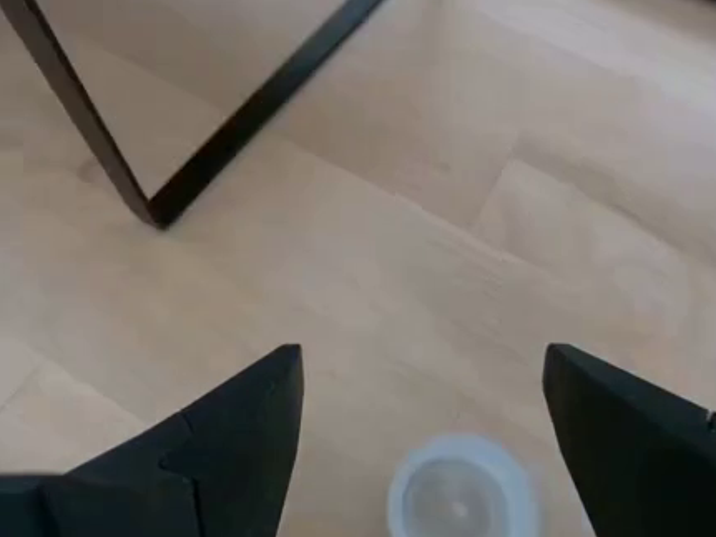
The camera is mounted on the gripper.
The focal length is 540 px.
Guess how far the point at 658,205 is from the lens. about 17.2 cm
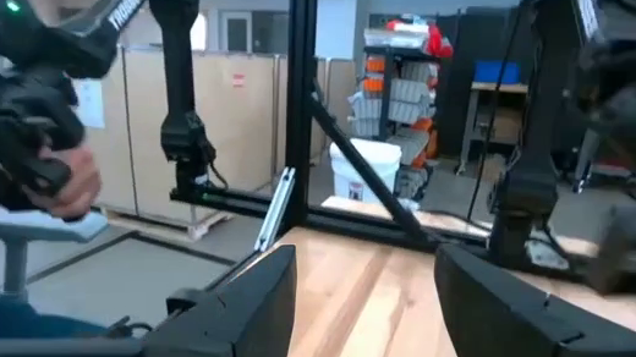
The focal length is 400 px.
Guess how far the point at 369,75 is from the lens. about 268.9 cm
